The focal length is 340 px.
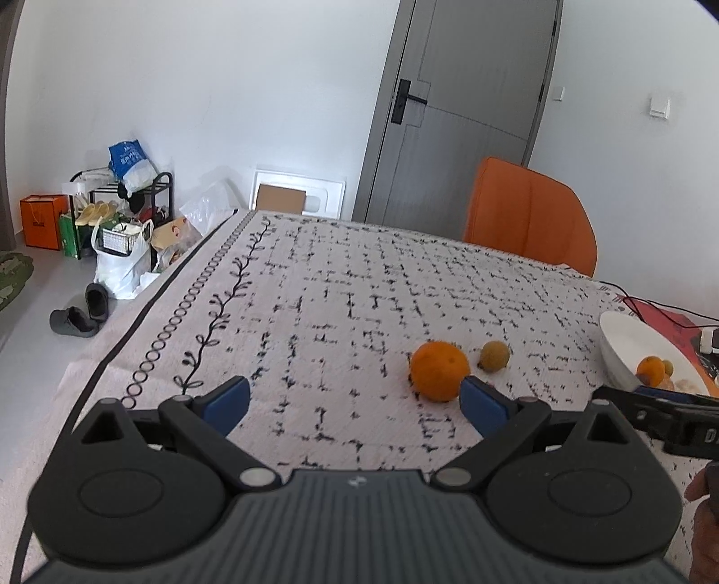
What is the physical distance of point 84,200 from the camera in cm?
131.6

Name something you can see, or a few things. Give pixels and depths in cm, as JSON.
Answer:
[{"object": "white plate", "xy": [629, 337], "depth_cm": 33.3}, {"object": "grey door", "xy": [468, 112], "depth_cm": 144.7}, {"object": "brownish round fruit", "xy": [494, 356], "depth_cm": 25.5}, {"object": "shoe rack", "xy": [170, 196], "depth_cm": 156.5}, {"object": "orange chair", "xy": [530, 216], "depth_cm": 80.1}]

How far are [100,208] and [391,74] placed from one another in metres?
1.647

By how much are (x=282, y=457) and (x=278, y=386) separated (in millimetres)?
53

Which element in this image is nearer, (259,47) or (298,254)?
(298,254)

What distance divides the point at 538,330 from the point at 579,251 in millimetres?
647

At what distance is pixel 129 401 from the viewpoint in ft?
0.532

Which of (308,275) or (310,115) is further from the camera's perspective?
(310,115)

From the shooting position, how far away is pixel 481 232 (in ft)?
2.291

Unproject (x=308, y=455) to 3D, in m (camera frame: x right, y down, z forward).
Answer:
(-0.027, 0.085, 0.169)

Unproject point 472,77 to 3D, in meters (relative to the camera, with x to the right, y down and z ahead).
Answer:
(0.586, -1.129, 1.343)

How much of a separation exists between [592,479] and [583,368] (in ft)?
1.010

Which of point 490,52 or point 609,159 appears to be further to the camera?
point 490,52

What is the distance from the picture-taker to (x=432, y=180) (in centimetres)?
163.9

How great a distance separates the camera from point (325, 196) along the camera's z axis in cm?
164.5

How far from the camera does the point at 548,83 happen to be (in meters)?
1.315

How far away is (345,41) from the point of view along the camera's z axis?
4.089ft

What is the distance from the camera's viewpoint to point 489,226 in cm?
71.0
